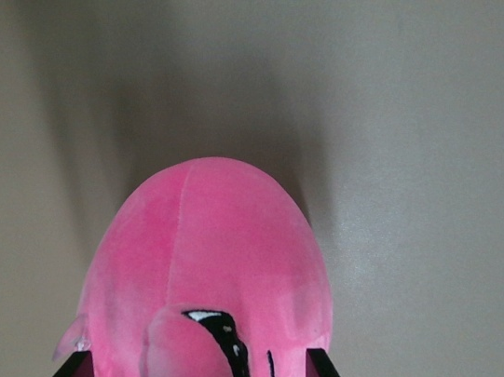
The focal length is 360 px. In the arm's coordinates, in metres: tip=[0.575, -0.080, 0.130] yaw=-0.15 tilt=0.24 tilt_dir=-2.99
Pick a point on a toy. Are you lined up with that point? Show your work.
Toy: pixel (206, 302)
Spot straight below the gripper: (200, 355)
Gap right in the picture ≈ 0.006 m
Gap up in the picture ≈ 0.029 m
Picture right, in the arm's axes = (cos(yaw), sin(yaw)) = (cos(-0.15), sin(-0.15)) = (0.989, -0.149)
Picture up, in the arm's axes = (-sin(yaw), cos(yaw)) = (0.149, 0.989)
Move = gap right × picture right + gap up × picture up = 0.006 × (0.989, -0.149) + 0.029 × (0.149, 0.989) = (0.010, 0.028) m
New position = tip + move = (0.575, -0.080) + (0.010, 0.028) = (0.585, -0.052) m
Length of the move = √(0.010² + 0.028²) = 0.030 m
Lined up (within 0.02 m)? 0.030 ≥ 0.02, so no
